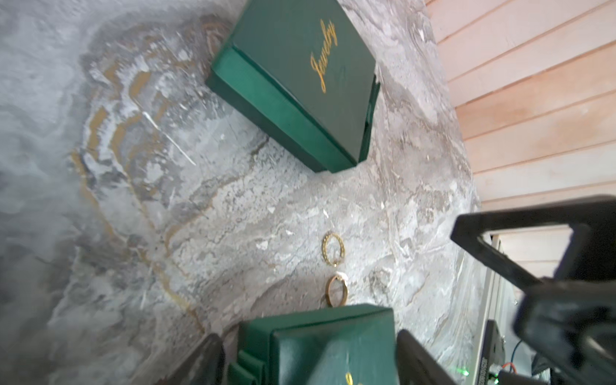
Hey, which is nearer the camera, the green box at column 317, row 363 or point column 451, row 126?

The green box at column 317, row 363.

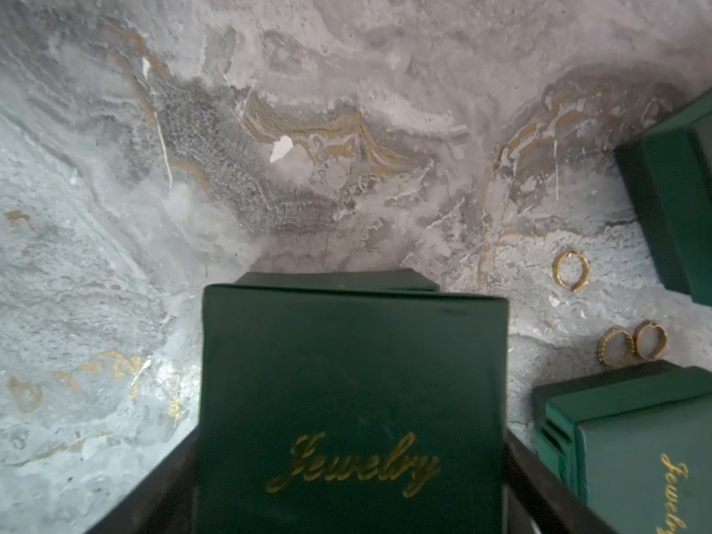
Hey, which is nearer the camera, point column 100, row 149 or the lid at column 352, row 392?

The lid at column 352, row 392.

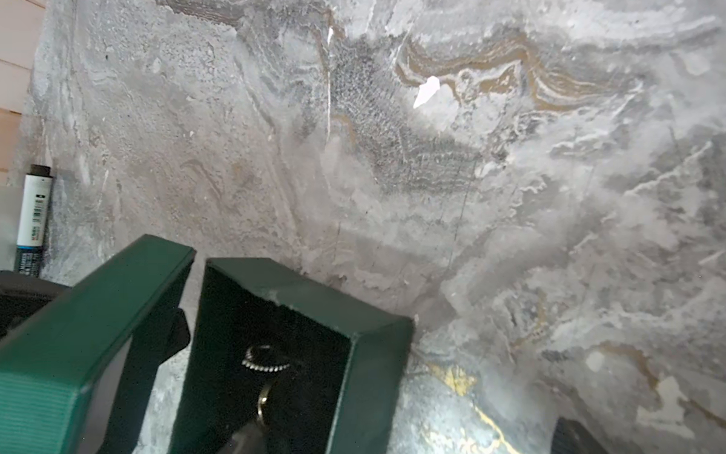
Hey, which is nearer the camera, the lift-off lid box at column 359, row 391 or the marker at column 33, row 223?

The lift-off lid box.

